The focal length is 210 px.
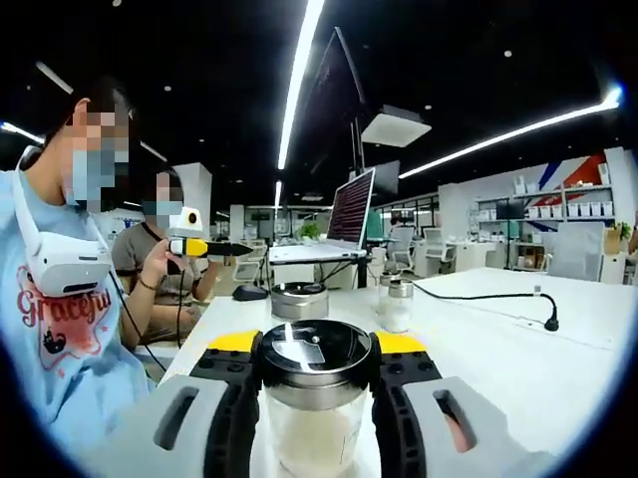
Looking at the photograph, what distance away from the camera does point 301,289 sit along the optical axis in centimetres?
19.3

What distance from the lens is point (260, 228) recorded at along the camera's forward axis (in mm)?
5138

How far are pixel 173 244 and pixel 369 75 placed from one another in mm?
2650

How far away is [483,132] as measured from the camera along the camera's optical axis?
8.354ft

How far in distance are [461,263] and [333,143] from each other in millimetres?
3251

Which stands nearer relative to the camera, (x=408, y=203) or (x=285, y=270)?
(x=285, y=270)

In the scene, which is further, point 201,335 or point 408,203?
point 408,203

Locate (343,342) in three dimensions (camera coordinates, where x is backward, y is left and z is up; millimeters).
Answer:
(-90, -12, -49)

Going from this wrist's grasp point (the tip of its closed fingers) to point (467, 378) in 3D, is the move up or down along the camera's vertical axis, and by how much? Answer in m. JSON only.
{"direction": "down", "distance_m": 0.116}

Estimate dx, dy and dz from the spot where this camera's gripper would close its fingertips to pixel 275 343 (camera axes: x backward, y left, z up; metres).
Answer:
(0.038, 0.031, 0.006)

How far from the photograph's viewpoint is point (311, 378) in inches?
2.66

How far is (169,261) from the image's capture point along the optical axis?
1.179 feet

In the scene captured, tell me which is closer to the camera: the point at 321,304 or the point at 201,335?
the point at 321,304

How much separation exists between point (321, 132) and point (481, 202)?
4.883 meters

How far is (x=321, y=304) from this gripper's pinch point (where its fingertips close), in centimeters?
5.4

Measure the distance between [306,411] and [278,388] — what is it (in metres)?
0.018

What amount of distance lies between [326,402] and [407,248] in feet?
9.043

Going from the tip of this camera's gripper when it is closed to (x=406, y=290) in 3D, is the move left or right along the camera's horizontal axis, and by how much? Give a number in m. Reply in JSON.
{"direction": "right", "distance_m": 0.139}

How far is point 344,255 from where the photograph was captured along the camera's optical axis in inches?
22.11

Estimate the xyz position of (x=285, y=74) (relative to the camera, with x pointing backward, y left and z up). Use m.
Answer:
(-1.853, 0.366, 1.891)

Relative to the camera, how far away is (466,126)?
2.560m

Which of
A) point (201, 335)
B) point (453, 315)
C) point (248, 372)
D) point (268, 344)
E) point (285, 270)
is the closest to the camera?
point (248, 372)

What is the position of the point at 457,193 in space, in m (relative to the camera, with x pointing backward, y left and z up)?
(-4.328, -3.479, 1.119)

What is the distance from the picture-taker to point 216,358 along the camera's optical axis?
0.068 m

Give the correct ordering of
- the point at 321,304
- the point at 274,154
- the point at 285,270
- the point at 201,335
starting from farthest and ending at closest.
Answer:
the point at 274,154 → the point at 285,270 → the point at 201,335 → the point at 321,304

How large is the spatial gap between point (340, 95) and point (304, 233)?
9.273 ft

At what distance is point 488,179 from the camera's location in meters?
3.569
